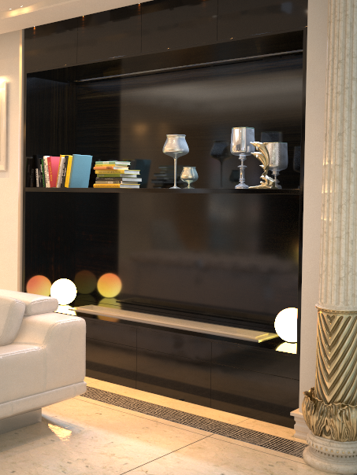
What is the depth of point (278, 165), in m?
4.466
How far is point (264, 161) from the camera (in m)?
4.268
